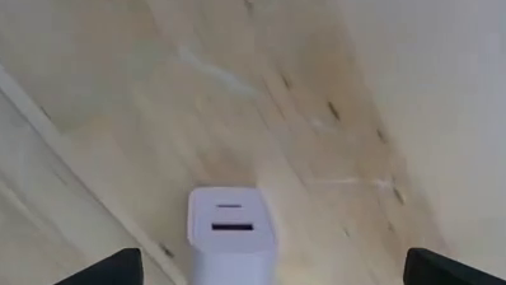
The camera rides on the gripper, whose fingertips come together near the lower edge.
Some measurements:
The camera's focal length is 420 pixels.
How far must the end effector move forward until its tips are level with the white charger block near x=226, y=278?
approx. 1 centimeter
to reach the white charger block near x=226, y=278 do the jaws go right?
nope
